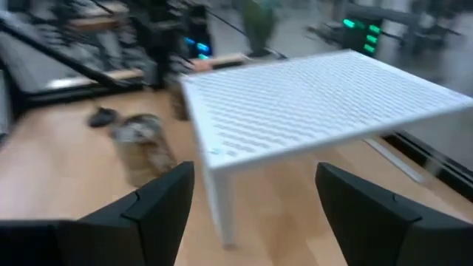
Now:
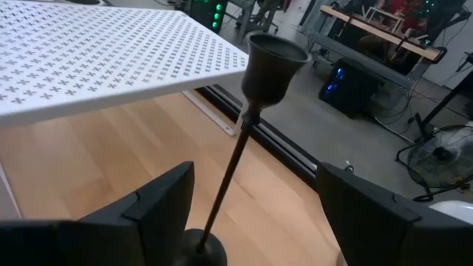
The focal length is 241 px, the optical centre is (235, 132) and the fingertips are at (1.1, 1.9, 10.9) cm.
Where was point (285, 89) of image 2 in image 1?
out of view
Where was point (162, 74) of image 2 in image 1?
[350, 121]
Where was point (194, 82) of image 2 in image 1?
[390, 127]
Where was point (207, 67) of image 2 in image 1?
[399, 110]
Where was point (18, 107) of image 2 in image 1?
[233, 159]
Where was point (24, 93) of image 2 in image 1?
[234, 146]
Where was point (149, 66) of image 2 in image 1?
[334, 114]
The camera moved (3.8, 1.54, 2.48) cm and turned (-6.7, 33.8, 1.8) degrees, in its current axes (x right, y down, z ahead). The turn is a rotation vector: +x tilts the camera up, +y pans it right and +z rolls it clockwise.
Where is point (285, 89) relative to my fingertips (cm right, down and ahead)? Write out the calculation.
Match in image 1: out of view, so can't triangulate
Depth ≈ 12.1 cm
Right of the camera = (x − centre x) × depth ÷ focal length = (285 − 235) × 12.1 ÷ 241 = 2.5 cm
Down from the camera = (y − centre y) × depth ÷ focal length = (89 − 132) × 12.1 ÷ 241 = -2.2 cm
Offset = (right, down, depth) − fingertips = (2.5, -2.2, 12.1) − (1.1, 1.9, 10.9) = (1.4, -4.1, 1.2) cm
If I closed now, would that point be between the fingertips? no
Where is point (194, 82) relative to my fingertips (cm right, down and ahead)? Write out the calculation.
Match in image 1: (390, 127)
Lens distortion: small
Without the rotation = (390, 127) rotated by (6.7, -33.8, -1.8) degrees = (230, 99)
Shift in x = 230 − 194 = 36 px
Pixels from centre = 230 − 235 = -5 px
Depth = (focal length × move right − pixels from centre × move ahead) ÷ shift = (241 × 3.8 − (-5) × 2.48) ÷ 36 = (915.8 − (-12.4)) ÷ 36 = 928.2 ÷ 36 = 25.8 cm
Right of the camera = (x − centre x) × depth ÷ focal length = (194 − 235) × 25.8 ÷ 241 = -4.4 cm
Down from the camera = (y − centre y) × depth ÷ focal length = (82 − 132) × 25.8 ÷ 241 = -5.4 cm
Offset = (right, down, depth) − fingertips = (-4.4, -5.4, 25.8) − (1.1, 1.9, 10.9) = (-5.5, -7.3, 14.9) cm
If I closed now, would that point be between the fingertips? no
